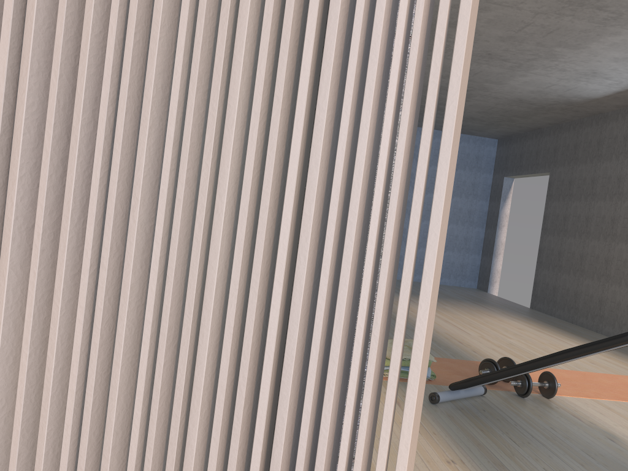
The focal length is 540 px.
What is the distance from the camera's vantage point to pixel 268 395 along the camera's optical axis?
0.74 metres

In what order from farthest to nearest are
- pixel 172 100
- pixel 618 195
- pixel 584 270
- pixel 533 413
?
pixel 584 270, pixel 618 195, pixel 533 413, pixel 172 100

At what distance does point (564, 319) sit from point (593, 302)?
638 mm

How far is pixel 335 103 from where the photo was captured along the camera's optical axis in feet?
2.45

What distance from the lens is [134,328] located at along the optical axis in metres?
0.72

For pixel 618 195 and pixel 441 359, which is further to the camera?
pixel 618 195

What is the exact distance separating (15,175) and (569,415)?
11.2ft

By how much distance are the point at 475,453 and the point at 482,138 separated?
822 cm

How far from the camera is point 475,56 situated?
5427mm

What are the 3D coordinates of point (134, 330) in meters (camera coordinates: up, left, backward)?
(-0.13, 0.24, -0.73)

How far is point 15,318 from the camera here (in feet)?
2.30

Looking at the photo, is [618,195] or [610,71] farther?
[618,195]

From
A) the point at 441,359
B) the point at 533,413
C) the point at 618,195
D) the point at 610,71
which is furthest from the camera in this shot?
the point at 618,195

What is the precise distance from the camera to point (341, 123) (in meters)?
0.73

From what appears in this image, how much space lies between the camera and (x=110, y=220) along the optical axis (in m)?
0.70

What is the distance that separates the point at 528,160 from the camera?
28.8 ft

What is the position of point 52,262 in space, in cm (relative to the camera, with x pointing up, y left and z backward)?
(-3, 34, -71)

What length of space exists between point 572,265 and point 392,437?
565cm

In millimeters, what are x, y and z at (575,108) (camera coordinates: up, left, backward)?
(1630, -3351, -6968)

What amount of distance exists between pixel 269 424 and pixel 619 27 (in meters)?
4.70

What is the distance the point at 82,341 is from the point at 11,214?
0.60 ft

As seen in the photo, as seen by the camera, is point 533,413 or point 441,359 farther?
point 441,359

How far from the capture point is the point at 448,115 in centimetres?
75
